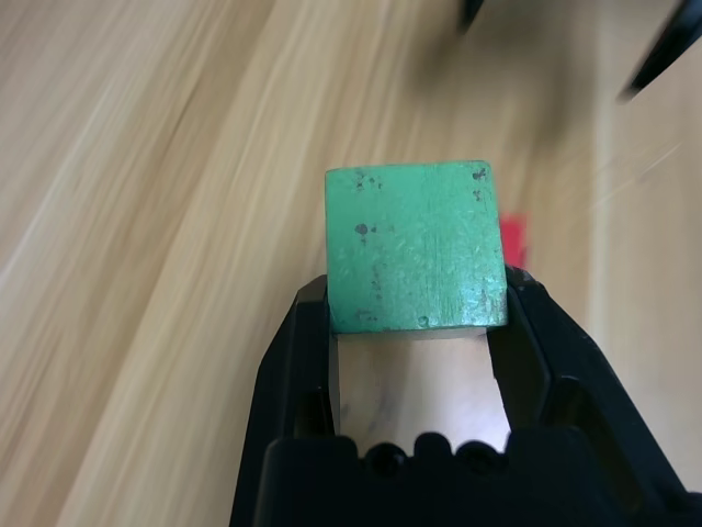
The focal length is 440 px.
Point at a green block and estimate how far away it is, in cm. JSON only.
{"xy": [415, 264], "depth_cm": 11.2}
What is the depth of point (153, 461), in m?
0.19
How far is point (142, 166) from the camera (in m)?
0.25
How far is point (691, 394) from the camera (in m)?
0.19
